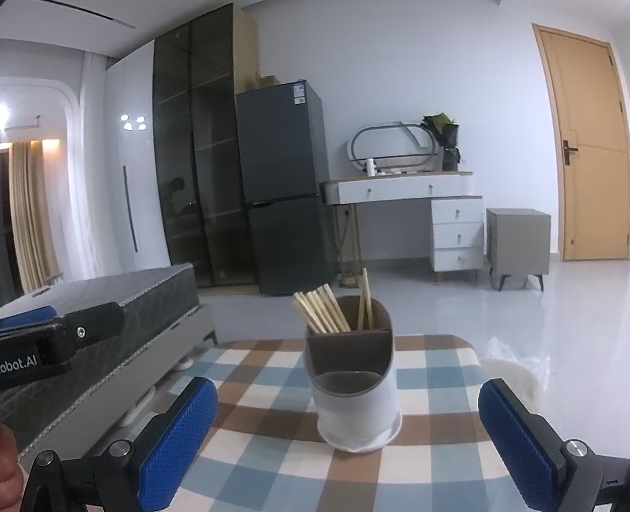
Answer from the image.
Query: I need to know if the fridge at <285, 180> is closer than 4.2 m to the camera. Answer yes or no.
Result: yes
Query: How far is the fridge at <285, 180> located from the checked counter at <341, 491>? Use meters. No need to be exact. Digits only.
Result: 1.8
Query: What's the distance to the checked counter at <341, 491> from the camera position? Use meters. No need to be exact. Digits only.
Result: 0.3
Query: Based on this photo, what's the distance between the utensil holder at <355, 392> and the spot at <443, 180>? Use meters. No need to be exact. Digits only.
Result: 1.7
